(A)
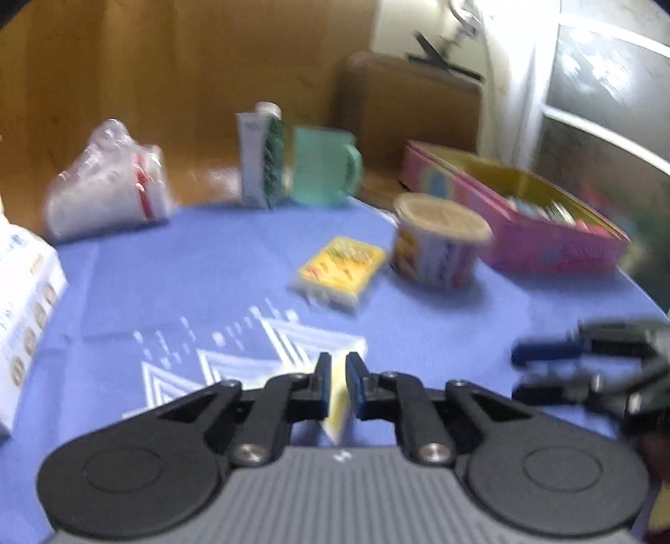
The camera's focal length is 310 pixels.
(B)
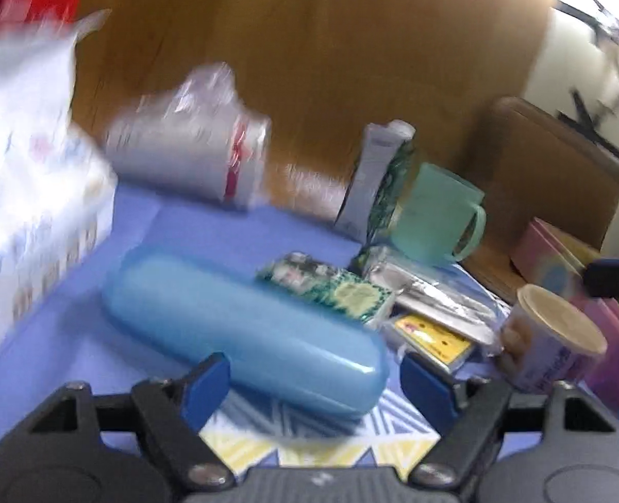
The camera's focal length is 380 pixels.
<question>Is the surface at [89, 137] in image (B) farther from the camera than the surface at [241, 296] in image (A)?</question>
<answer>yes</answer>
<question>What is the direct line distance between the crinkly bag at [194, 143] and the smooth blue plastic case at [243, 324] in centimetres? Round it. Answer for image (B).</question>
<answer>22</answer>
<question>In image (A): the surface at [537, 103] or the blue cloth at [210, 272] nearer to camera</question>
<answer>blue cloth at [210, 272]</answer>
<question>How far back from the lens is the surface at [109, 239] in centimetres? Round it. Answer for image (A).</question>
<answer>26</answer>
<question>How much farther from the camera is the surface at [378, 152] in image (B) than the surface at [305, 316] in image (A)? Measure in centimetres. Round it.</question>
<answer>16</answer>
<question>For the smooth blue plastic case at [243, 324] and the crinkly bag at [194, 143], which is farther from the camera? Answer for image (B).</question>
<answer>crinkly bag</answer>
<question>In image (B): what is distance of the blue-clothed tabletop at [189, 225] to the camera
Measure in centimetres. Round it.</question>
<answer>30</answer>
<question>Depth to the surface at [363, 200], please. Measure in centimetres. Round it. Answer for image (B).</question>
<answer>38</answer>
